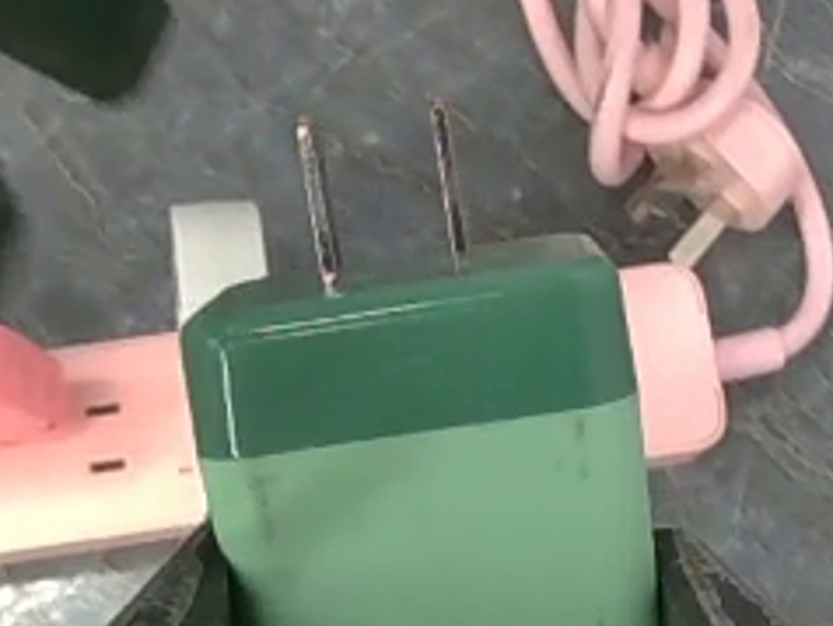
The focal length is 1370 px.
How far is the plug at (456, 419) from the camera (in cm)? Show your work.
True size ≈ 4.0 cm
Edge pixels: (199, 465), (634, 388)
Size in pixels = √((634 − 199)² + (465 − 388)²) = 442 px
Depth = focal length × true size / size in pixels = 1370 × 4.0 / 442 = 12.4 cm
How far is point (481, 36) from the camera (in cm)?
35.4
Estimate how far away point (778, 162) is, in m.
0.313
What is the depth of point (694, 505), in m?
0.326
